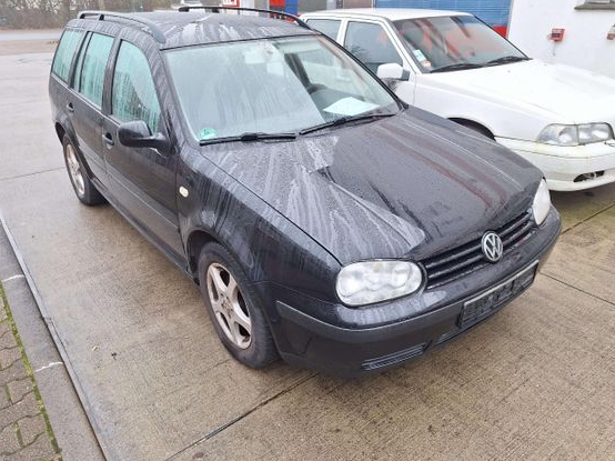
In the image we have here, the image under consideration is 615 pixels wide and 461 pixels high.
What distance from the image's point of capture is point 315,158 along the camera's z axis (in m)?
2.51

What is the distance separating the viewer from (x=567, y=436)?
2215 mm

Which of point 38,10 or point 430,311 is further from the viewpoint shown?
point 38,10

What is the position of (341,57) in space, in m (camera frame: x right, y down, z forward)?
(0.24, -1.24, 3.57)

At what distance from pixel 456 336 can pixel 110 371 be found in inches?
70.9

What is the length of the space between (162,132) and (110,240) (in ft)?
5.52

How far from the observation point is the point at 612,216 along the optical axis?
4.23m

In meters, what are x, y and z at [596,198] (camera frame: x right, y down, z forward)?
(2.63, -0.29, 4.57)

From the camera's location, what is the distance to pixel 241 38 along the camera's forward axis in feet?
10.4

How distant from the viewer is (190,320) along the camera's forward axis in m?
3.08

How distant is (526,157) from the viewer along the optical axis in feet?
13.1

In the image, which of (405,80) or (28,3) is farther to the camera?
(28,3)

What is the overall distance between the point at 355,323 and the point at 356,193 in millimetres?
614

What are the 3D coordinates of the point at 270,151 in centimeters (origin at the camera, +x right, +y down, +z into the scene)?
(-19, -40, 255)

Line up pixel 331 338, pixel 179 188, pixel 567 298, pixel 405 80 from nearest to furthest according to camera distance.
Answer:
pixel 331 338
pixel 179 188
pixel 567 298
pixel 405 80

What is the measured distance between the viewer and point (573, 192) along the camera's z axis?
4.72 m

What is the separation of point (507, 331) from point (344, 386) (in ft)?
3.40

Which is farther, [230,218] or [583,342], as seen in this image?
[583,342]

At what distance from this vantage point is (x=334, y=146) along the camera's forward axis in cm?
264

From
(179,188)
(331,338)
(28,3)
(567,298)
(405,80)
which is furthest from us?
(28,3)

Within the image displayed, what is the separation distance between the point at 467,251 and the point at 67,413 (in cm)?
204

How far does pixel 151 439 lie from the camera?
2.28 meters

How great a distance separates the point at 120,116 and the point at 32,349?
4.95ft
